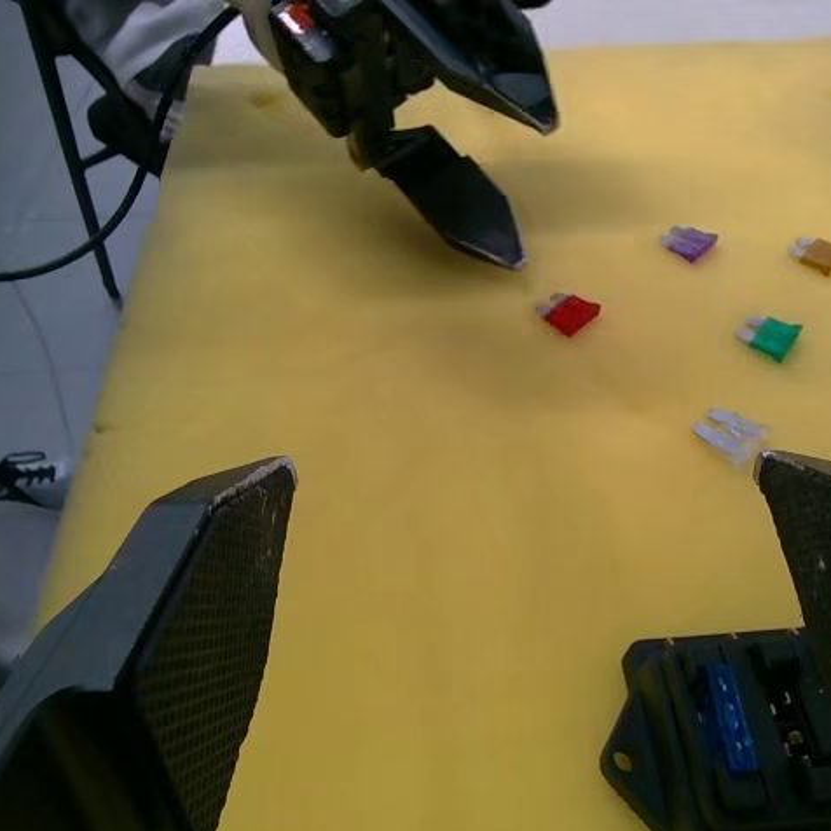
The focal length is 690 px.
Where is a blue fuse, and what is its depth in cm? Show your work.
Pixel: (732, 728)
Edges: (712, 664), (742, 772)
Size in the image = √((742 - 712)² + (772 - 664)²) = 112 px
Actual size ≈ 2.0 cm
Distance = focal length × actual size / size in the image = 690 × 2.0 / 112 = 12.3 cm
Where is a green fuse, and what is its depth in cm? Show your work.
Pixel: (770, 336)
Edges: (748, 320), (792, 345)
Size in the image = √((792 - 748)² + (345 - 320)²) = 51 px
Actual size ≈ 1.8 cm
Distance = focal length × actual size / size in the image = 690 × 1.8 / 51 = 24.4 cm
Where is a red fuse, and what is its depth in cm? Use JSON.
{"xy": [568, 313], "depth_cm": 24.1}
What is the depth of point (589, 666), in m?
0.162
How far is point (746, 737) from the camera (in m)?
0.128
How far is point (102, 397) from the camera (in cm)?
21.1
